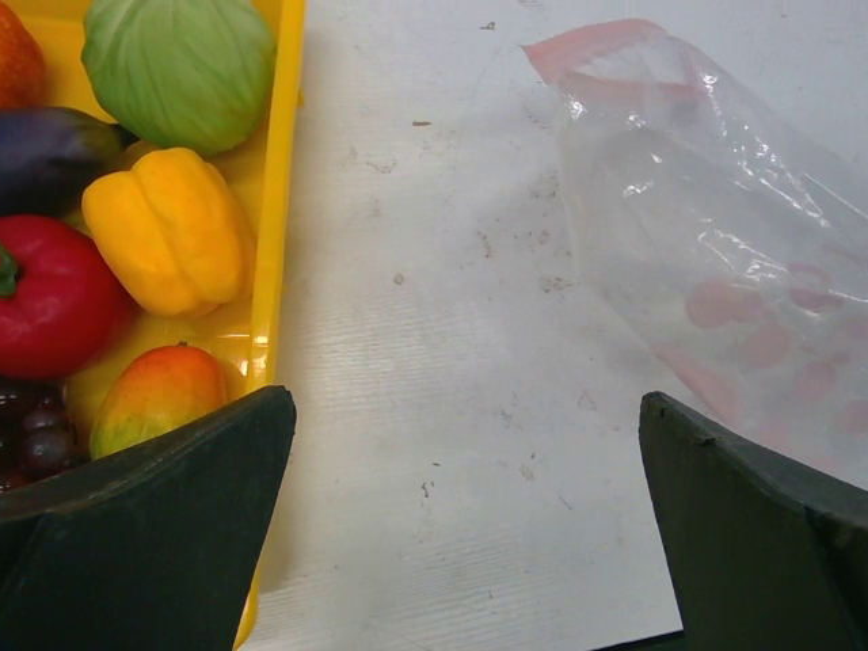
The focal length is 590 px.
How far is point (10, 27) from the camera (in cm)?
31.7
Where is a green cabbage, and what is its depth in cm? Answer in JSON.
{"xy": [178, 54], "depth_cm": 29.1}
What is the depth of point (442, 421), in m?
0.36
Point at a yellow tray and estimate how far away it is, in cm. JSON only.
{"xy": [235, 332], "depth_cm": 34.7}
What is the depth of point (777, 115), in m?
0.44
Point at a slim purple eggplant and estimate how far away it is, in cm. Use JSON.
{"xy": [7, 162], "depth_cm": 29.3}
